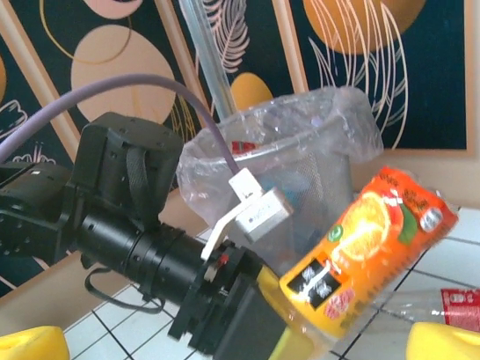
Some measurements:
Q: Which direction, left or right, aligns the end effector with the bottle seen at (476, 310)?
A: Hmm, right.
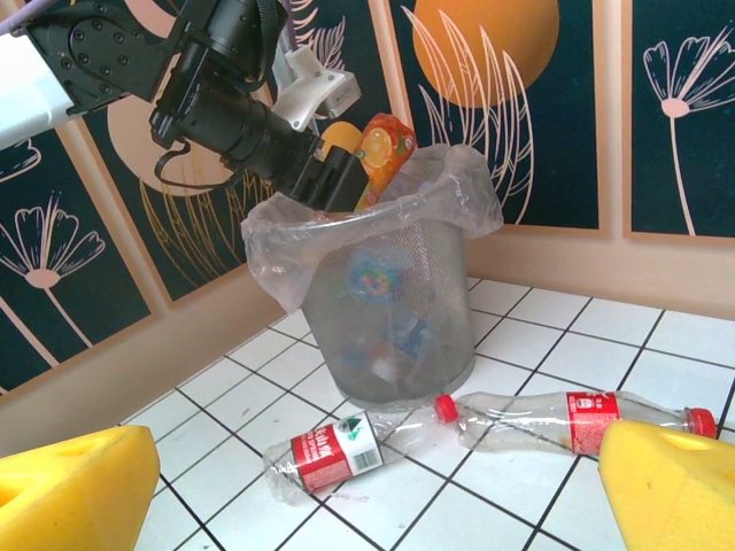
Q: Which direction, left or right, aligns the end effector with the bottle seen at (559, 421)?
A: Hmm, right.
